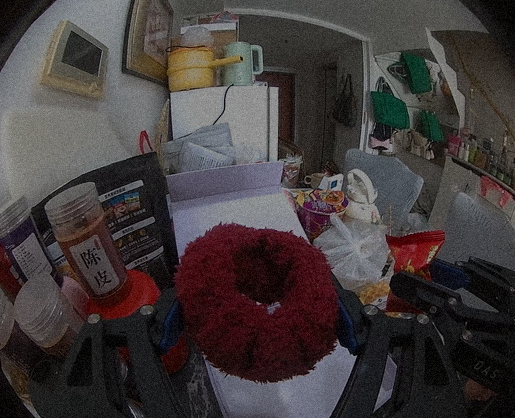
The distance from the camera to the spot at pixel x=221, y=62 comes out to 64 cm.
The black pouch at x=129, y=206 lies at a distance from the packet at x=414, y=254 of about 31 cm.
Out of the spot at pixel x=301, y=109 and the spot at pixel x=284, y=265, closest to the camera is the spot at pixel x=284, y=265.
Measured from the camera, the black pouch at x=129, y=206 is 23 cm away.
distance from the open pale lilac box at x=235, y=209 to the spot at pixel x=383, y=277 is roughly 31 cm
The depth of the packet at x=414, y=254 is 11 cm.
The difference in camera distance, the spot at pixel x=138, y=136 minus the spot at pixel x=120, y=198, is 37 cm.
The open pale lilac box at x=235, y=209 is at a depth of 36 cm.
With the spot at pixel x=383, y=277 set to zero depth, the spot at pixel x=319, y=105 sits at 237 cm.
